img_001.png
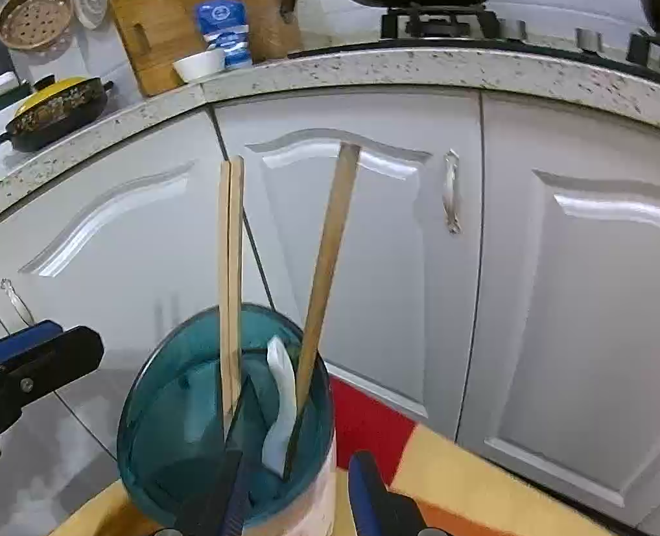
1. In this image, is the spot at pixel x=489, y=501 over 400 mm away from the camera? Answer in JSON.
{"value": false}
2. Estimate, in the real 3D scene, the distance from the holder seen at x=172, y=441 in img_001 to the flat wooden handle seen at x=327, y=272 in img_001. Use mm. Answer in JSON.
{"value_mm": 137}
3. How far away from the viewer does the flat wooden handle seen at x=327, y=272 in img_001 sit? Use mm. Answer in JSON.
{"value_mm": 179}
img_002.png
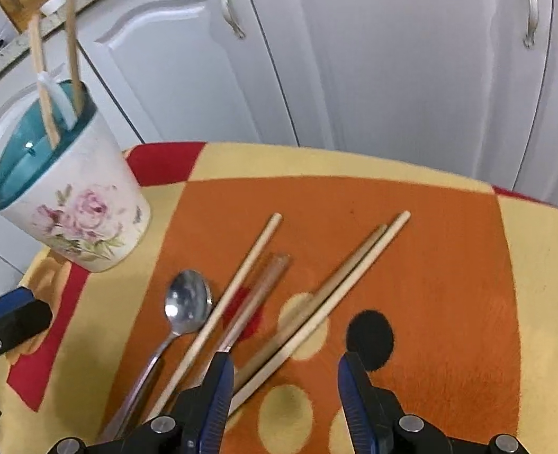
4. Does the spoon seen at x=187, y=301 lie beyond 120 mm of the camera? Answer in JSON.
{"value": true}
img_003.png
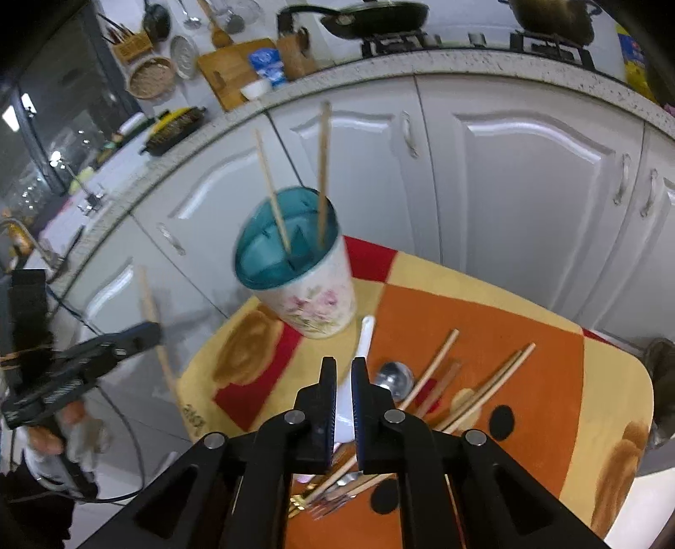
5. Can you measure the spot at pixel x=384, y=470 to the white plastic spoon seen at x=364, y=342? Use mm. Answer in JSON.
{"value_mm": 218}
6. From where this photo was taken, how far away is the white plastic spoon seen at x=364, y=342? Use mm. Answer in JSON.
{"value_mm": 285}
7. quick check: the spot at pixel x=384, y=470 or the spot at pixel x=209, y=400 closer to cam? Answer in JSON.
{"value": "spot at pixel x=384, y=470"}
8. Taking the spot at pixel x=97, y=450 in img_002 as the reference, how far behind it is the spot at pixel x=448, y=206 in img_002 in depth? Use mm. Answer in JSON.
{"value_mm": 149}
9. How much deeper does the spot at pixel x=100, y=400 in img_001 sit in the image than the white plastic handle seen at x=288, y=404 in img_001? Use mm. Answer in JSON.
{"value_mm": 386}
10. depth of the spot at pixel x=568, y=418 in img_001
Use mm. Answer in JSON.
{"value_mm": 518}
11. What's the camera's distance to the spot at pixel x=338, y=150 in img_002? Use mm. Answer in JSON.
{"value_mm": 643}
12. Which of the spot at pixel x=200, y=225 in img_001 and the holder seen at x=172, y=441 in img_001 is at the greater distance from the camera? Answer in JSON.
{"value": "spot at pixel x=200, y=225 in img_001"}
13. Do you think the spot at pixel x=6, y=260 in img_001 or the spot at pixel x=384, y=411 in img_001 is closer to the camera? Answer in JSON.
{"value": "spot at pixel x=384, y=411 in img_001"}
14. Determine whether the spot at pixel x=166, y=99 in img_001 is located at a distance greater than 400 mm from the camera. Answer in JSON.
{"value": true}
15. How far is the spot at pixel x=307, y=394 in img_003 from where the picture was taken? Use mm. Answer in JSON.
{"value_mm": 93}
